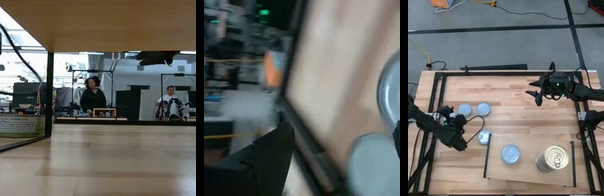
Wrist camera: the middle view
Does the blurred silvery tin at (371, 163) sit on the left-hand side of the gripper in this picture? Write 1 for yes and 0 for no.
0
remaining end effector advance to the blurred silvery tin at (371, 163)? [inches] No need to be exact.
approximately 3 in
